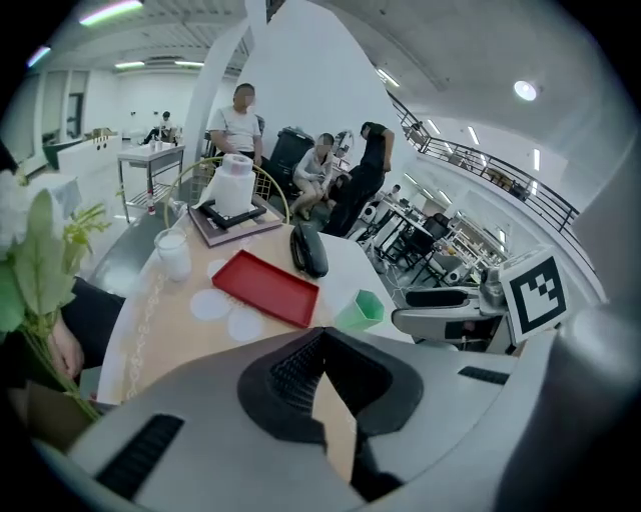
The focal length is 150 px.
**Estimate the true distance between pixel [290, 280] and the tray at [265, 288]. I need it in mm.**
61 mm.

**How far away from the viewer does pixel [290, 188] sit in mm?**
2372 mm.

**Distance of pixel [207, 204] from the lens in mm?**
323 mm.

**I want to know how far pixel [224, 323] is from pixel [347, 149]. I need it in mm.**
3591 mm.

